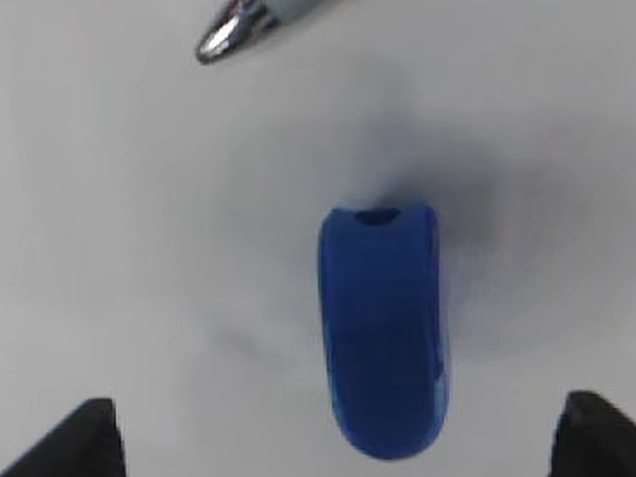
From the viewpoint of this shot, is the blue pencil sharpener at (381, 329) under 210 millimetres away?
Yep
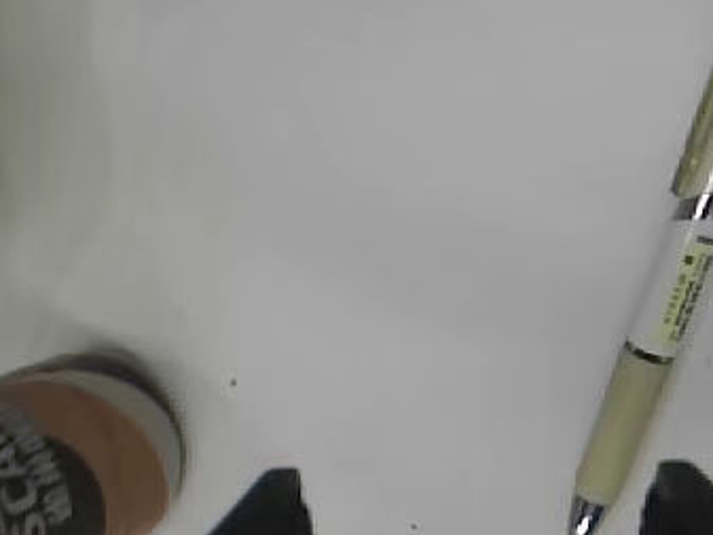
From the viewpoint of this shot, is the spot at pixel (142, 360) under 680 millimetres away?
Yep
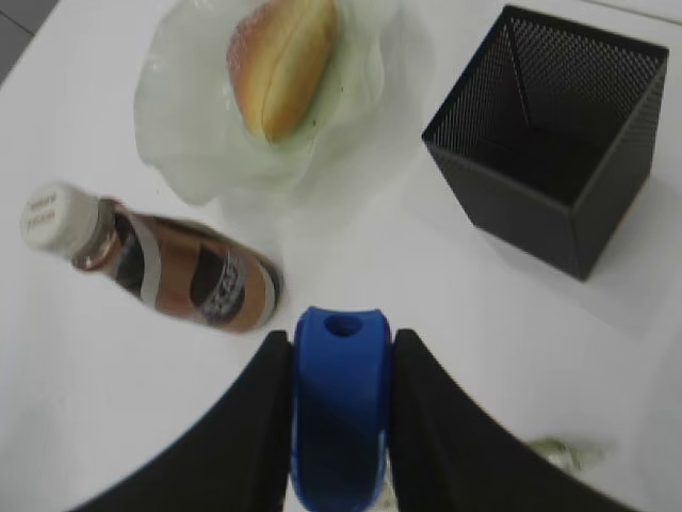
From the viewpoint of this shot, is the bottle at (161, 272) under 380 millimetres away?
Yep
